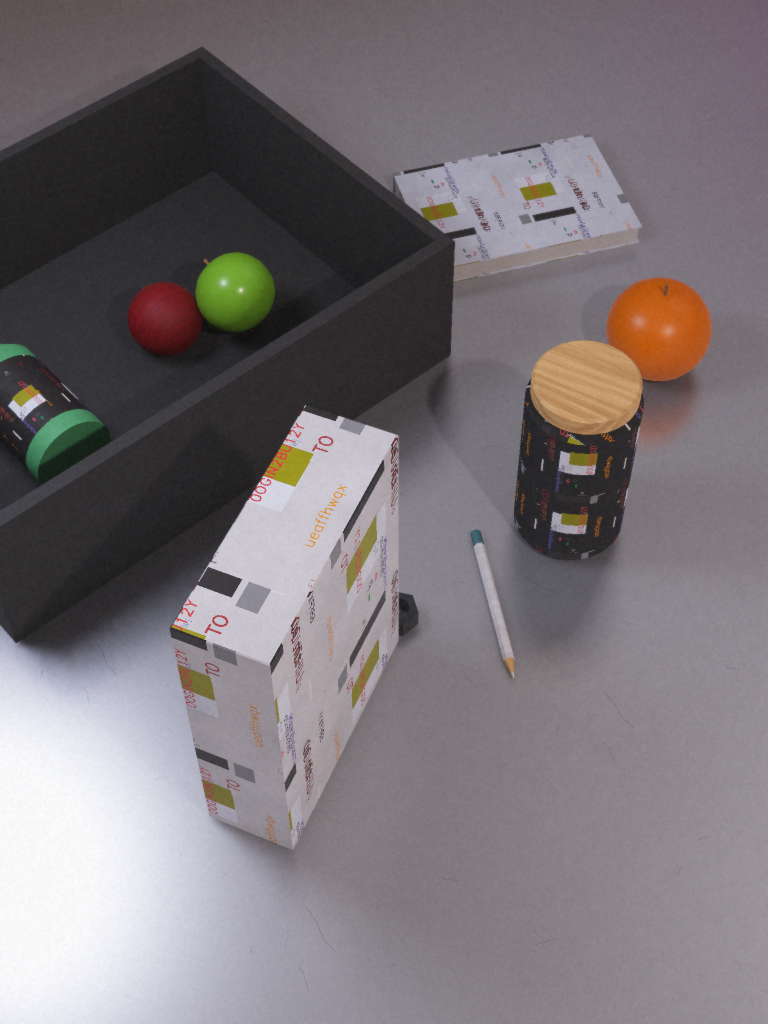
- In terms of distance from the camera, does the box located at (x=293, y=624) exceed the ball located at (x=164, y=319)?
- No.
- In terms of distance from the camera, does the book located at (x=522, y=205) exceed the pencil located at (x=493, y=600)?
- Yes.
- In terms of distance from the camera, does point (x=527, y=206) exceed point (x=746, y=933)?
- Yes.
- In terms of distance from the camera, does point (x=671, y=210) exceed point (x=233, y=781)?
- Yes.
- What's the distance from my viewpoint to point (x=51, y=230) (cm)?
- ~128 cm.
